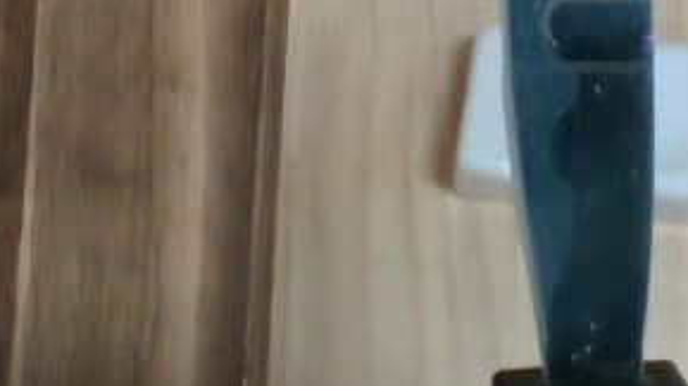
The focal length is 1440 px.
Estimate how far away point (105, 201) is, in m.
0.29
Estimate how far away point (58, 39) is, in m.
0.30
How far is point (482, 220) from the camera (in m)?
0.39
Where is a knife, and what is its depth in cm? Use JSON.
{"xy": [582, 70], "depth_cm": 17.1}
